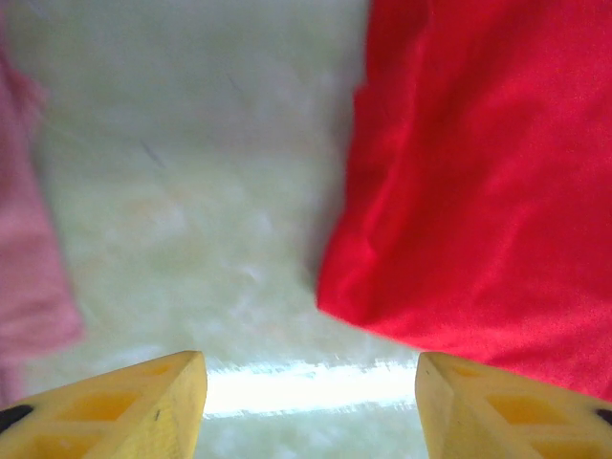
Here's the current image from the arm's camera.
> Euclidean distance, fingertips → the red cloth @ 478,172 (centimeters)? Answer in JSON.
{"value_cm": 11.7}
